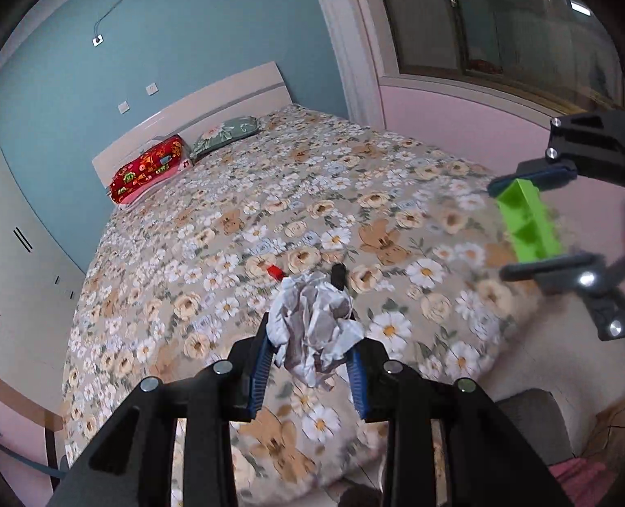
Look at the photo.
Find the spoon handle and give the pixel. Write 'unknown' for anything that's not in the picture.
unknown
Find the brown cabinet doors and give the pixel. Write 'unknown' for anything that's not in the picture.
unknown
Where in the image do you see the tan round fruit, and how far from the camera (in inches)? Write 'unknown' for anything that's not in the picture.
unknown
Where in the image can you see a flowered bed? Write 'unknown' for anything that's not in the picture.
<235, 216>
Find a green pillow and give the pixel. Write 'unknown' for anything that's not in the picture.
<226, 131>
